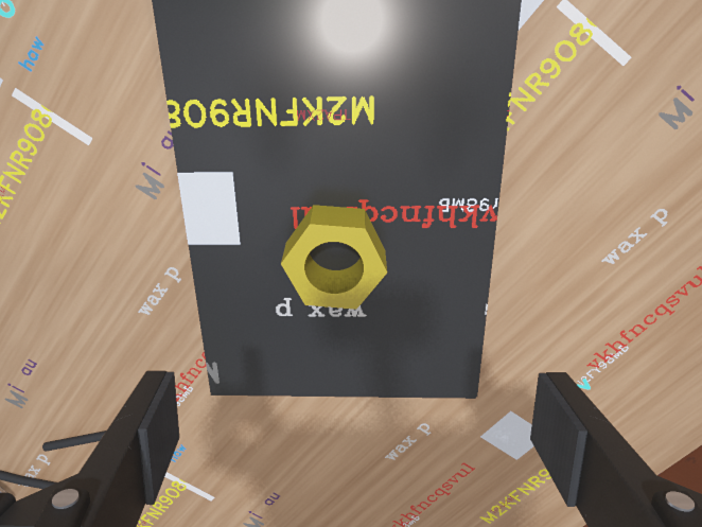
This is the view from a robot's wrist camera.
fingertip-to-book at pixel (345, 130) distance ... 0.119 m
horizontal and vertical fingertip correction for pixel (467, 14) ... right 0.044 m, up 0.106 m
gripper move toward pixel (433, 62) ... right 0.033 m, up 0.090 m, forward 0.095 m
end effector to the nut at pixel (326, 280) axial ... 0.101 m
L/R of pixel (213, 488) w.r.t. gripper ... left
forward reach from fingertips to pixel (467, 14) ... 0.092 m
